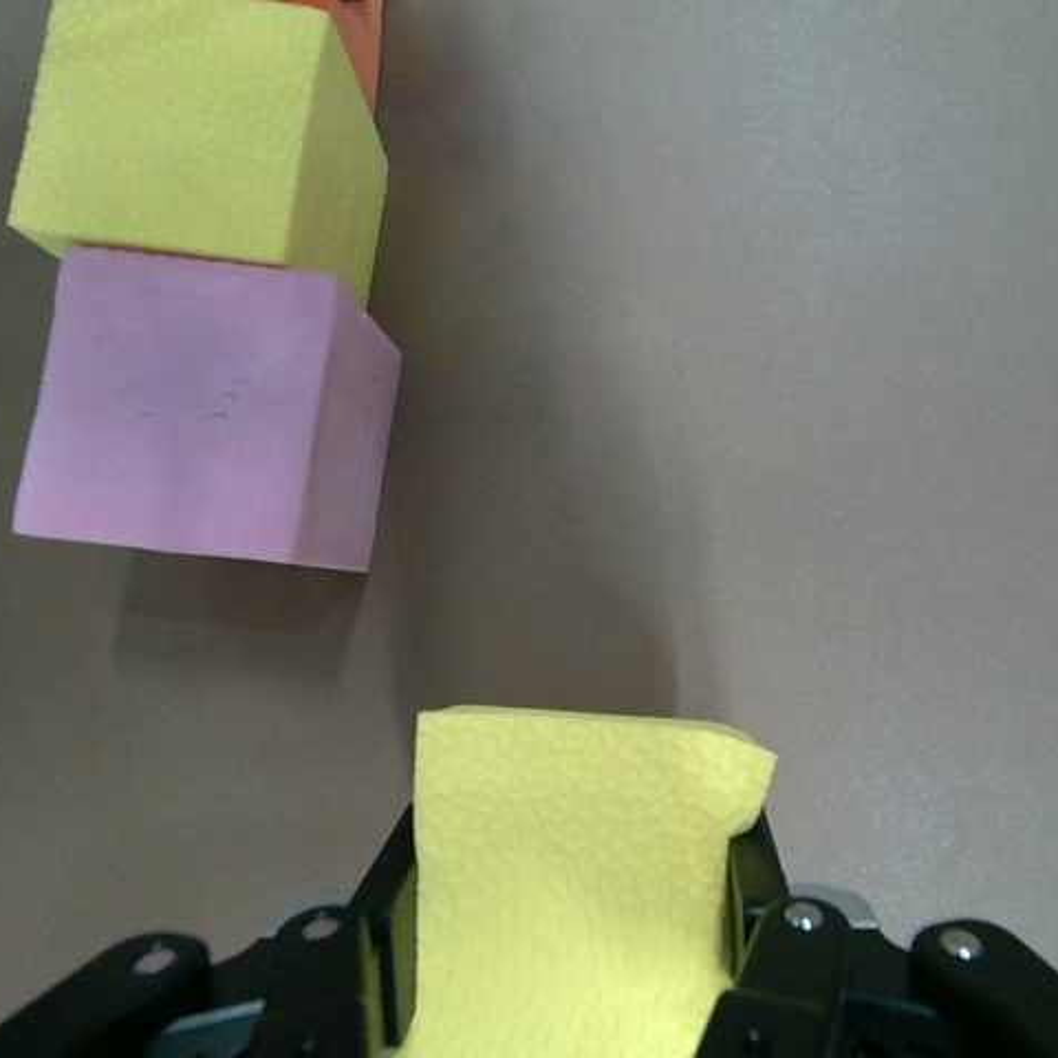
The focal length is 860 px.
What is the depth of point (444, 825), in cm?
13.4
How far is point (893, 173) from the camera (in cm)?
23.9
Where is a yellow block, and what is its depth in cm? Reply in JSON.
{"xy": [576, 832], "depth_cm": 13.4}
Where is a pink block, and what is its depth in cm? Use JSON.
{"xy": [219, 395], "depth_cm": 17.6}
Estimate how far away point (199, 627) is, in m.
0.233
